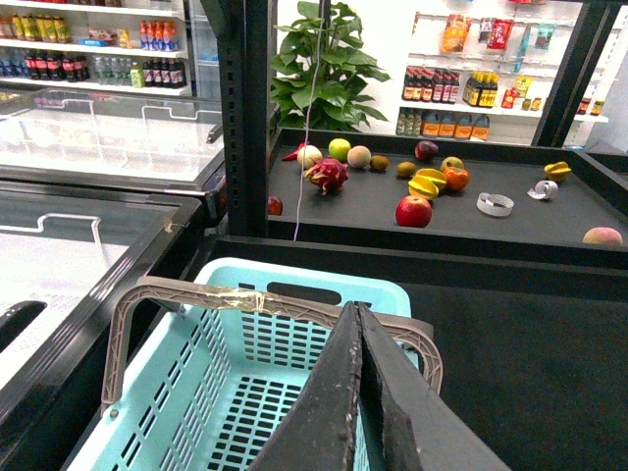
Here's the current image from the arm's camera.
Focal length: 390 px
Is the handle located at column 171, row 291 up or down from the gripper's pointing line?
down
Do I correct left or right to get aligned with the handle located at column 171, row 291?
left
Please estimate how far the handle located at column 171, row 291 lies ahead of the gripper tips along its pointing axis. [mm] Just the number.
190
